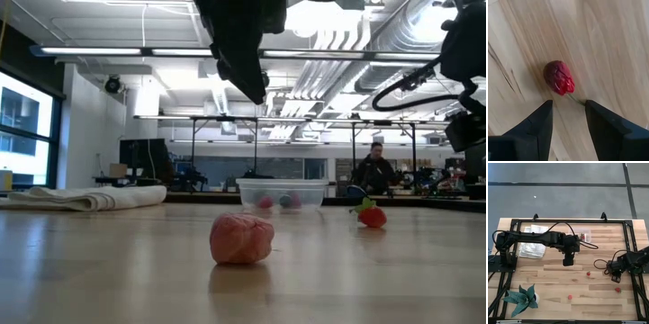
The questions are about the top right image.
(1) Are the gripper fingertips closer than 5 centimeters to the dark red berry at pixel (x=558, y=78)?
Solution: Yes
